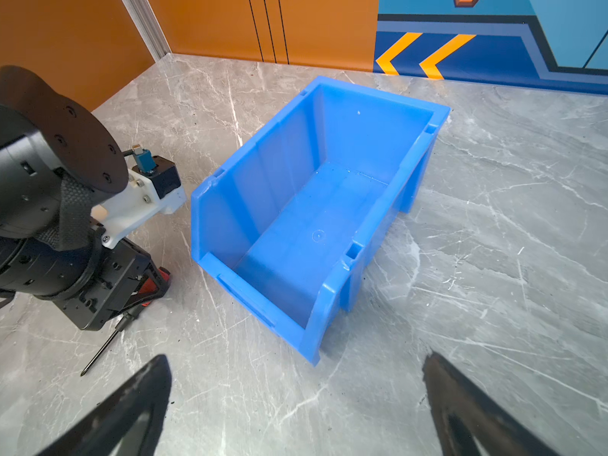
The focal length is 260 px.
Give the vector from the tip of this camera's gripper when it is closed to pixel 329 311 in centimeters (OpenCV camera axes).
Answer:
(2.0, 0.4, 7.7)

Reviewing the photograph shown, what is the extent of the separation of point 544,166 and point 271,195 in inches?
13.67

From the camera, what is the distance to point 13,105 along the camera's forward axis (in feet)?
0.364

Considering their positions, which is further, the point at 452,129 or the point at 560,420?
the point at 452,129

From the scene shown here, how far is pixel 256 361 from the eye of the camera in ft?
0.836

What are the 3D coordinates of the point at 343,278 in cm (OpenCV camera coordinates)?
(2.5, 3.0, 16.8)

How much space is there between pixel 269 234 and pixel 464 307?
8.78 inches

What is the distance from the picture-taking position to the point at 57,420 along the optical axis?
250mm

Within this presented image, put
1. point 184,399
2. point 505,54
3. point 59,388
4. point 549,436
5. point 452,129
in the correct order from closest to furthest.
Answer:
point 549,436 → point 184,399 → point 59,388 → point 452,129 → point 505,54

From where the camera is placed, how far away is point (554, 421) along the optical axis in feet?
0.675

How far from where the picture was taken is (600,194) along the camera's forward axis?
0.299 m

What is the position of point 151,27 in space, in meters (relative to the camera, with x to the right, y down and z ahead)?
(-0.430, -0.526, 0.690)

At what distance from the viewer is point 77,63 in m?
0.580

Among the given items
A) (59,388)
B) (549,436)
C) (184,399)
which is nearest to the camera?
(549,436)

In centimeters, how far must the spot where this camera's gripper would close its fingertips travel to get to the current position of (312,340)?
9.9

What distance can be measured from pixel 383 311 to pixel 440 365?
18.3 centimetres

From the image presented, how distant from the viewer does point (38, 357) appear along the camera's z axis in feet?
0.940

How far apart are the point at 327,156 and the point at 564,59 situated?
397 mm

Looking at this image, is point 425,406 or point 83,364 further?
point 83,364

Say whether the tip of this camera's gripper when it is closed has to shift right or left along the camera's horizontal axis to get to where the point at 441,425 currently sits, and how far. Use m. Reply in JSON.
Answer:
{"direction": "right", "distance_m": 0.049}

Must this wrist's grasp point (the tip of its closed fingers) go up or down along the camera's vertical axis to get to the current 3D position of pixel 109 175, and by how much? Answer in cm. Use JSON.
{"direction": "up", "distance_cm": 7.9}

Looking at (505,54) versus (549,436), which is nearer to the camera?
(549,436)

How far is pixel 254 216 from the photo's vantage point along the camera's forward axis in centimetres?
30.0

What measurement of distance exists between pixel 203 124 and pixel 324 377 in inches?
17.83

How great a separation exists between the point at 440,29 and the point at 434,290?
1.399ft

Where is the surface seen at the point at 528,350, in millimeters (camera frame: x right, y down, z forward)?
(196, 100, 231)

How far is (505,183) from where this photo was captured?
324 millimetres
